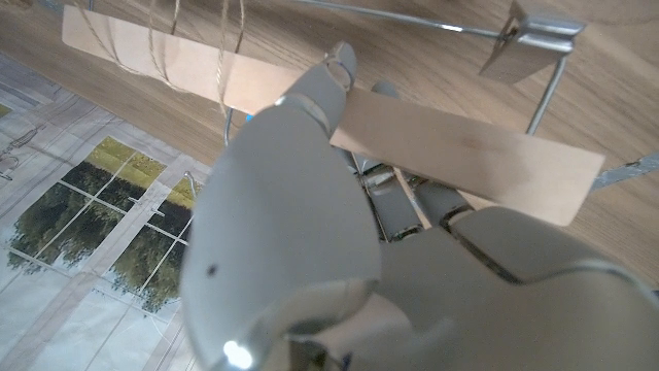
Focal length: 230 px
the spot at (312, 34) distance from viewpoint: 22.7 cm
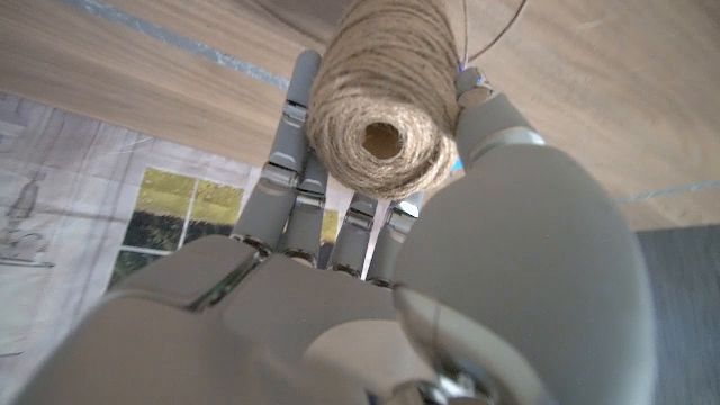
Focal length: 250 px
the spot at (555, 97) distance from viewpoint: 23.9 cm
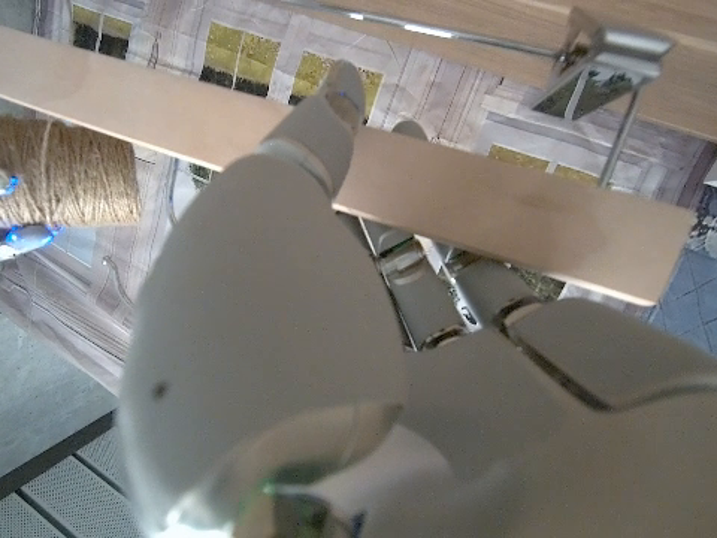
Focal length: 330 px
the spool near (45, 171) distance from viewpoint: 19.6 cm
